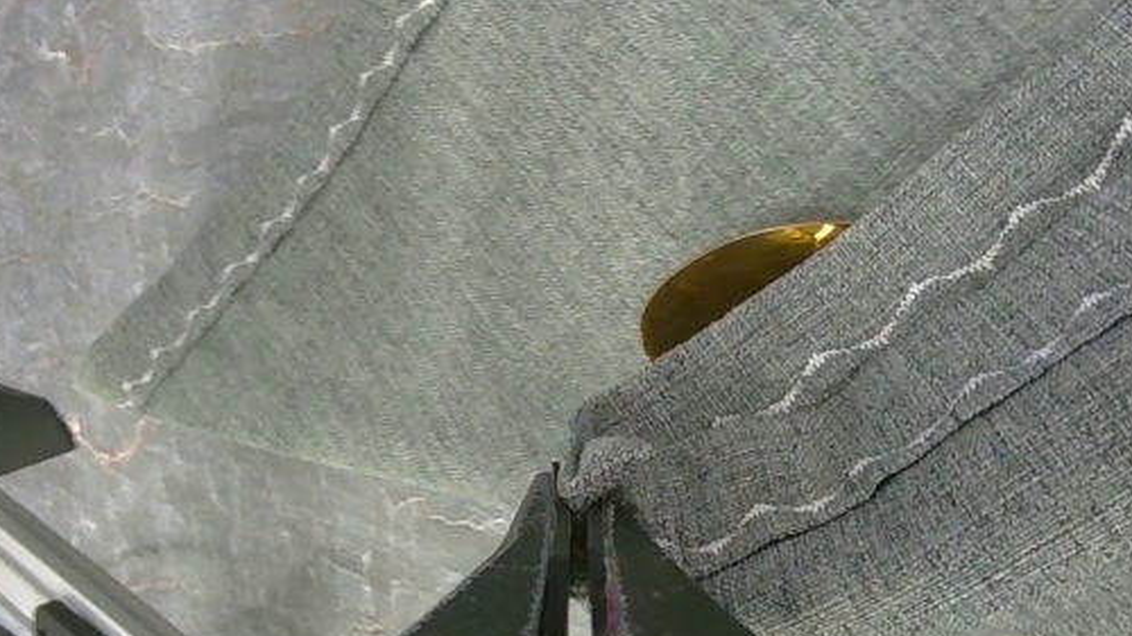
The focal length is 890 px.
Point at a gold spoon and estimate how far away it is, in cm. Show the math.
Location: (732, 272)
Edges: (640, 333), (805, 222)
Size in the image = √((805 - 640)² + (333 - 222)²) = 199 px
True size ≈ 4.3 cm
Depth = focal length × true size / size in the image = 890 × 4.3 / 199 = 19.2 cm
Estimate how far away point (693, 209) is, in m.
0.218
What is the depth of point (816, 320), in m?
0.170
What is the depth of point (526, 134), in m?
0.241
